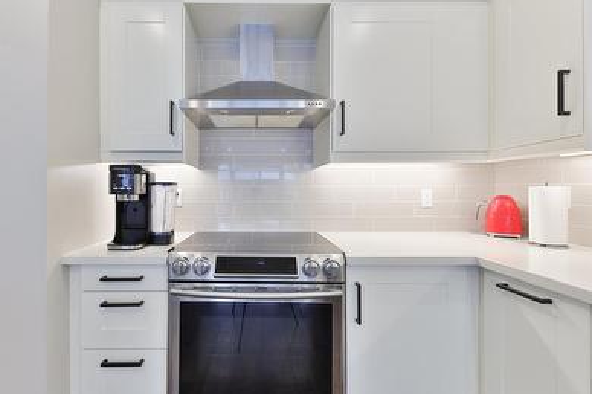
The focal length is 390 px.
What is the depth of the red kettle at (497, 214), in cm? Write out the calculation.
Edge pixels: (476, 216), (523, 216)
True span ≈ 25.5 cm
Span in the image = 523 - 476 = 47 px
Depth = focal length · true span / span in the image = 390 · 25.5 / 47 = 211.6 cm
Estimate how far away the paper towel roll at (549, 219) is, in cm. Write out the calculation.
Edge pixels: (548, 185), (548, 245)
True span ≈ 28.1 cm
Span in the image = 245 - 185 = 60 px
Depth = focal length · true span / span in the image = 390 · 28.1 / 60 = 182.7 cm
